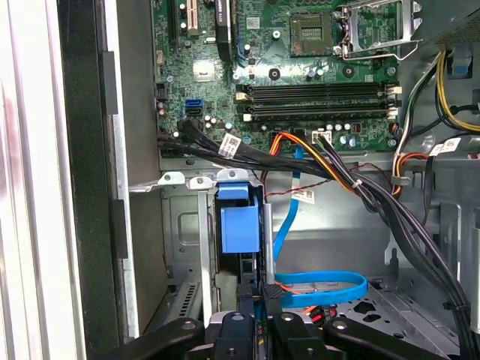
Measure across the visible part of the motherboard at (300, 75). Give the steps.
Actual size ~ 24.4 cm
Opposite edges: (155, 75), (396, 75)
Size in the image = 396 - 155 = 241 px
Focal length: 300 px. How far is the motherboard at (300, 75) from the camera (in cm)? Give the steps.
Depth = focal length * actual size / size in the image = 300 * 24.4 / 241 = 30.4 cm
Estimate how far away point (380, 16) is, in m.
0.295
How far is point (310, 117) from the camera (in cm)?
29.1
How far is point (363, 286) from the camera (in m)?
0.178
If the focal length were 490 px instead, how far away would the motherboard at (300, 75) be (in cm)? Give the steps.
Depth = focal length * actual size / size in the image = 490 * 24.4 / 241 = 49.6 cm
